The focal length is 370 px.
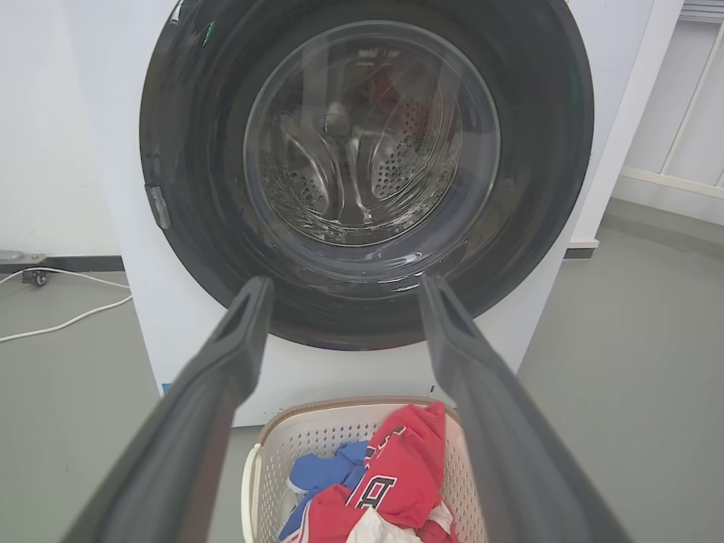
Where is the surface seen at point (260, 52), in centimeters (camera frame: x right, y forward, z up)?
(-9.9, 35.1, 21.3)

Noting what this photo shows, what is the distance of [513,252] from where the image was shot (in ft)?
1.56

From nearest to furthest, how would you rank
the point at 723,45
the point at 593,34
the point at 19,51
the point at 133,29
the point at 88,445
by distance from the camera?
the point at 133,29 → the point at 593,34 → the point at 88,445 → the point at 19,51 → the point at 723,45

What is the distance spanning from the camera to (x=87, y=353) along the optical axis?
2.624 feet

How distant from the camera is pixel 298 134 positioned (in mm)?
437

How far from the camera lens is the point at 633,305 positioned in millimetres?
1085

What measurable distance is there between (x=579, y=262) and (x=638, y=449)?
0.76m

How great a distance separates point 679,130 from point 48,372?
2266 mm

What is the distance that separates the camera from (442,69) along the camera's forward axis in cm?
39.4

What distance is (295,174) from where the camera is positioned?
465 millimetres

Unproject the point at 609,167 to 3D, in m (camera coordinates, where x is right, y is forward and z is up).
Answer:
(0.798, 1.168, 0.337)

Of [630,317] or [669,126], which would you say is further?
[669,126]

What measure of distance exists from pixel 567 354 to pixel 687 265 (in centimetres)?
86.4

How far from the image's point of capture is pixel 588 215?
49.05 inches

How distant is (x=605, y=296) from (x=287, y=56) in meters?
1.15

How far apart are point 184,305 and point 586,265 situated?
1291 millimetres

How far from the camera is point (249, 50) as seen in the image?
343 millimetres

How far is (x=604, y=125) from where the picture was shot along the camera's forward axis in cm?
44.8

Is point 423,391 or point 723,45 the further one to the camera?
point 723,45

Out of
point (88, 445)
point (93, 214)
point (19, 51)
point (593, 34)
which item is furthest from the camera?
point (93, 214)

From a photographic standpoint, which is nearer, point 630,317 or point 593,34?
point 593,34

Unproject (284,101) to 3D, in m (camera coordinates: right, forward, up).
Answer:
(-0.086, 0.403, 0.188)

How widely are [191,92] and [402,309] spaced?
0.35 metres
